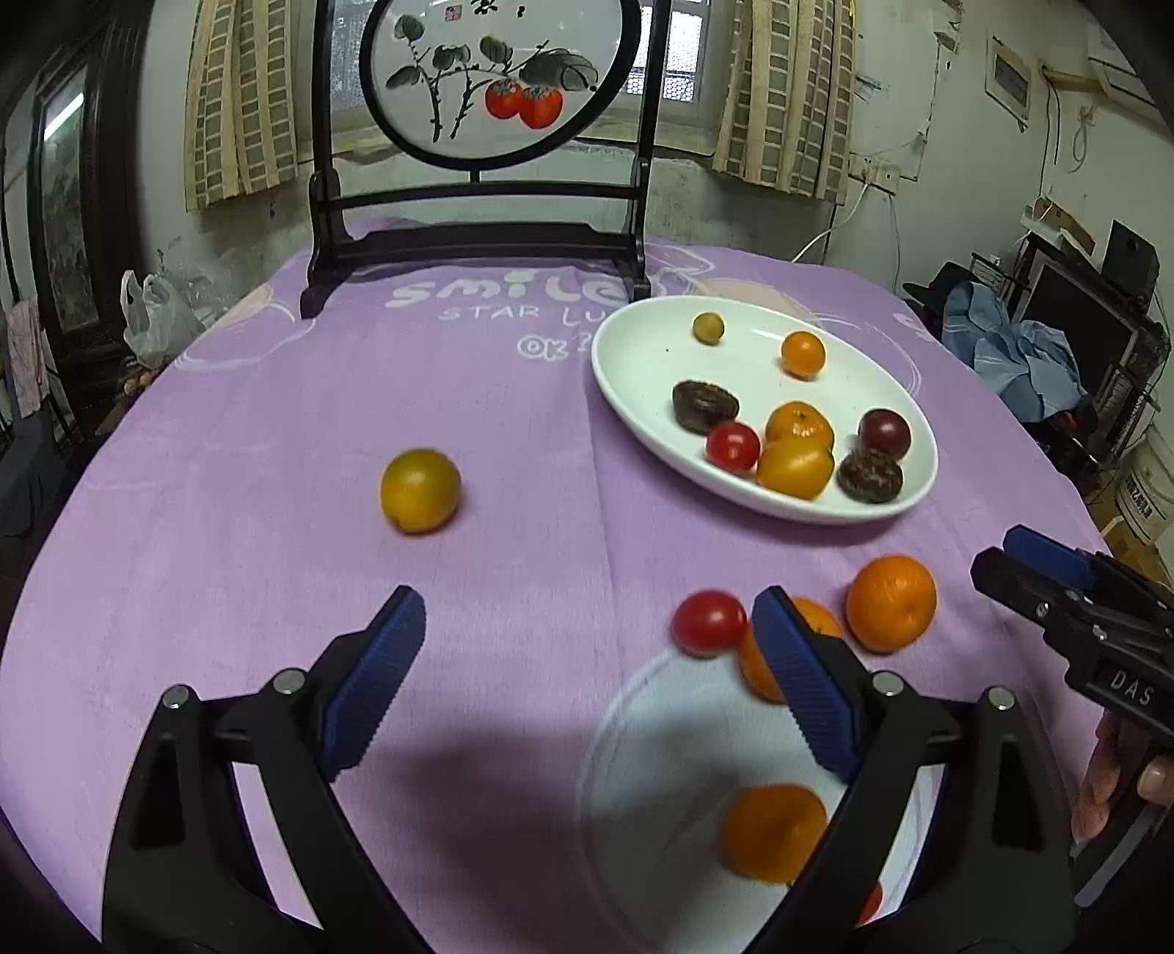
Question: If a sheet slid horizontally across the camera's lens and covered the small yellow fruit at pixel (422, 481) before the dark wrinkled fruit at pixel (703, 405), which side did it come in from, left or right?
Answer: left

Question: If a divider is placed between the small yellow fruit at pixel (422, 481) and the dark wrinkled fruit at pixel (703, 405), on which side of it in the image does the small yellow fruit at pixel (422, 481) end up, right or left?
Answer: left

